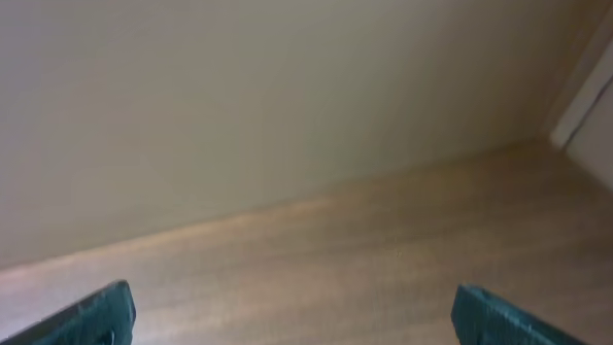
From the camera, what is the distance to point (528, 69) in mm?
510

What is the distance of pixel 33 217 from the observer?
1.568ft

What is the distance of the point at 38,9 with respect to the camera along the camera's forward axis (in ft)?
1.022

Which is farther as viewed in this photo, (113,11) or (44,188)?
(44,188)

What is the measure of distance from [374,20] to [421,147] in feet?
0.830

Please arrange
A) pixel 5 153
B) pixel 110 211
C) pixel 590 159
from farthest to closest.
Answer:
pixel 590 159
pixel 110 211
pixel 5 153

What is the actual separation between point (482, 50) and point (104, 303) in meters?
0.526

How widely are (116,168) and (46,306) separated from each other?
0.236 m

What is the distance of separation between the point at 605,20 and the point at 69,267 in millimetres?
879

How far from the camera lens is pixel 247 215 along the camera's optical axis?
0.564m

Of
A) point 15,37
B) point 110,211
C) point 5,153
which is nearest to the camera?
point 15,37

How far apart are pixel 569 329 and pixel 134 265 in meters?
0.594

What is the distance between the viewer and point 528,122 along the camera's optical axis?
0.594 m

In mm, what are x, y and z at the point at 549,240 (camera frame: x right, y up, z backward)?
(350, -98, -480)

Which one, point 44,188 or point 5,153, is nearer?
point 5,153

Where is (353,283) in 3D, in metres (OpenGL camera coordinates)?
(0.065, -0.154, -0.461)

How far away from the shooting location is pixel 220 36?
0.369m

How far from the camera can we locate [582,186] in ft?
1.781

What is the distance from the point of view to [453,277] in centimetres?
45.4

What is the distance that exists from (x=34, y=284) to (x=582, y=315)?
0.764 metres

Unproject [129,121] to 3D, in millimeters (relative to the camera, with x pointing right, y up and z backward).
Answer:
(-220, 64, -411)

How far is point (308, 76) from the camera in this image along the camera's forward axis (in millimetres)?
430

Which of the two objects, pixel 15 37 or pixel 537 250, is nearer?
pixel 15 37
